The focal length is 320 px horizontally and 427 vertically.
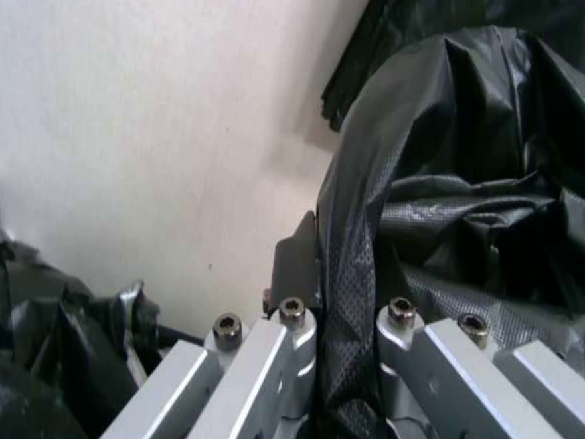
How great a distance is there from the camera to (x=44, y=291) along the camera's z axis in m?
0.308

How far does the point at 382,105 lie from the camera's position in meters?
0.128

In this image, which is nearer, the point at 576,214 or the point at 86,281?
the point at 576,214

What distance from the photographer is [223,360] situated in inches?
3.51

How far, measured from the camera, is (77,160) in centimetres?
38.7

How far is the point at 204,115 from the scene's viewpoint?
371 millimetres

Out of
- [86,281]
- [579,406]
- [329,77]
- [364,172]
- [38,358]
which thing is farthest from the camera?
[86,281]

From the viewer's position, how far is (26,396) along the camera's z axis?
0.771ft

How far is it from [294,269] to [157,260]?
0.392 m

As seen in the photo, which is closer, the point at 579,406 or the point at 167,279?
the point at 579,406

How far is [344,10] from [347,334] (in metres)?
0.300

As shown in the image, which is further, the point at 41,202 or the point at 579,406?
the point at 41,202

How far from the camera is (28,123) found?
366mm

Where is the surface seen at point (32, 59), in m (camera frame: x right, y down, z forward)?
(-0.266, -0.123, 0.338)

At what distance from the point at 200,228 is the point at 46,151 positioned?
0.185m

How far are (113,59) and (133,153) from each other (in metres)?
0.080

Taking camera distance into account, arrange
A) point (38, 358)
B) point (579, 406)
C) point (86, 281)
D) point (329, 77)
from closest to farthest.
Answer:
point (579, 406)
point (38, 358)
point (329, 77)
point (86, 281)

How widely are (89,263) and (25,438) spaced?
245mm

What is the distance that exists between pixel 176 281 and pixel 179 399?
424mm

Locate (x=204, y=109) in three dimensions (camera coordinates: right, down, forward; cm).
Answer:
(-9.8, -9.3, 36.8)

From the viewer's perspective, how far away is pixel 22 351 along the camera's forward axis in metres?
0.280

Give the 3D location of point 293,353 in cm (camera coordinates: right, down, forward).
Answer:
(0.1, 2.8, 8.9)

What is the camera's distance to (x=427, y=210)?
0.462 feet
